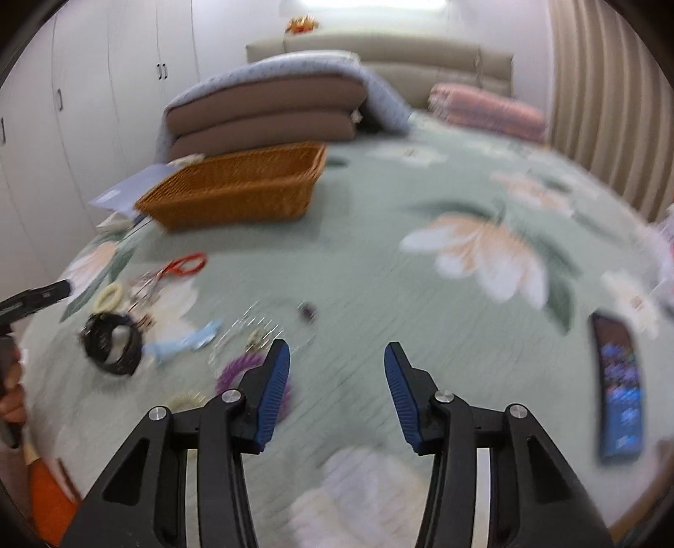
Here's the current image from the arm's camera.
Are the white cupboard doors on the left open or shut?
Shut
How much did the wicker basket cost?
Can't tell from the photo
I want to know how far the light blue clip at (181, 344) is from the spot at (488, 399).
244 mm
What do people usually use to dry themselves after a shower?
A towel
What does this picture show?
A robot gripper's view of a bed with a floral sheet, holding a wicker basket, a phone, red-handled scissors and various small items, with pillows and folded bedding further back.
